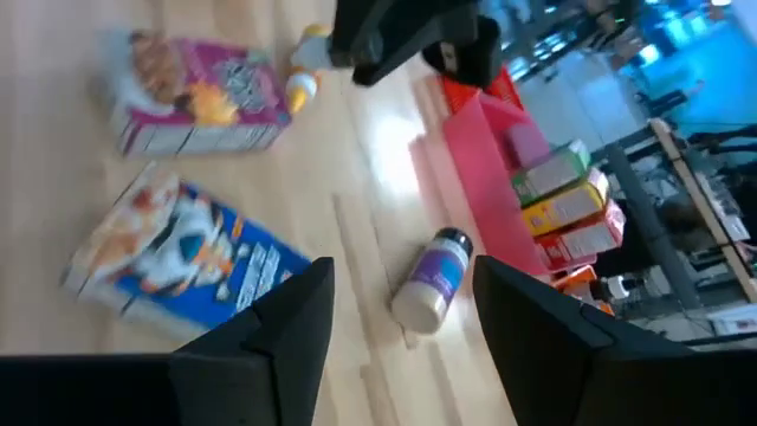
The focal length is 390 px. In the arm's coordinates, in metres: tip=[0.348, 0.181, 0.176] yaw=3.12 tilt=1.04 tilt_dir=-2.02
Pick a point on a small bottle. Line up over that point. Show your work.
Small bottle: at (421, 301)
Where the gripper would land: (216, 367)
Gap right in the picture ~ 0.150 m
Gap up in the picture ~ 0.064 m
Picture right, in the arm's axes = (cos(yaw), sin(yaw)) = (cos(3.12), sin(3.12)) = (-1.000, 0.022)
Picture up, in the arm's axes = (-sin(yaw), cos(yaw)) = (-0.022, -1.000)
Move = gap right * picture right + gap up * picture up = 0.150 * (-1.000, 0.022) + 0.064 * (-0.022, -1.000) = (-0.151, -0.061) m
New position = tip + move = (0.348, 0.181) + (-0.151, -0.061) = (0.197, 0.120) m
Distance to move = sqrt((-0.151)**2 + (-0.061)**2) = 0.163 m
Already lined up (within 0.02 m)? 0.163 >= 0.02, so no
